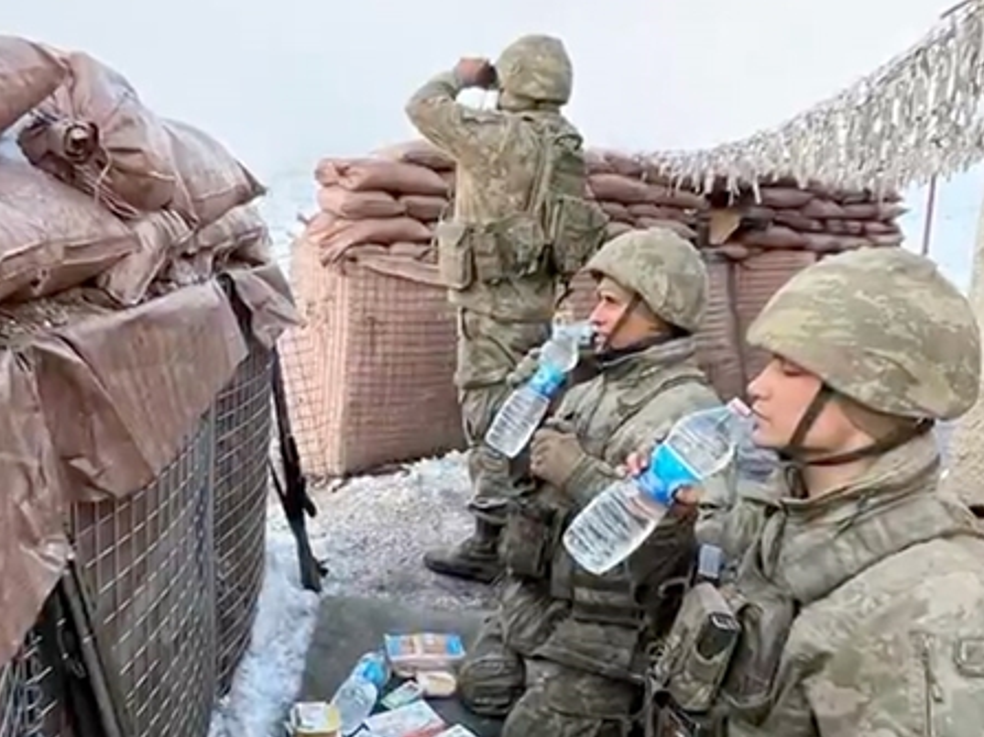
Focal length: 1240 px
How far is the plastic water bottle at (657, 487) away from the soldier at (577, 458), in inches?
It comes to 27.5 inches.
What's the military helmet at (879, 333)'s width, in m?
About 0.255 metres across.
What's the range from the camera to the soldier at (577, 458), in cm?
It's roughly 238.2 centimetres from the lens.
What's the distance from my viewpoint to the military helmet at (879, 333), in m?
Maybe 1.458 metres.
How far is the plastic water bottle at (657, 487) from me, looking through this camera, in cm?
Approximately 168.2 centimetres.
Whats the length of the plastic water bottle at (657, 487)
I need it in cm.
Roughly 32.8 centimetres.
